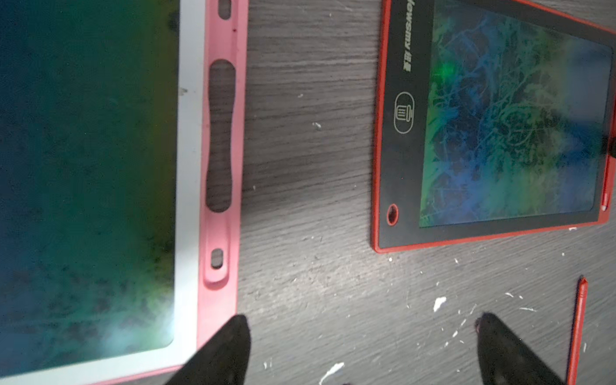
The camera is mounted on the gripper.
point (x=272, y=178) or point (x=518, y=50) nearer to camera Point (x=272, y=178)
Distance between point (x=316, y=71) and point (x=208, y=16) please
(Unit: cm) 4.7 centimeters
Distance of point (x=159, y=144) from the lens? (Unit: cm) 12.3 centimeters
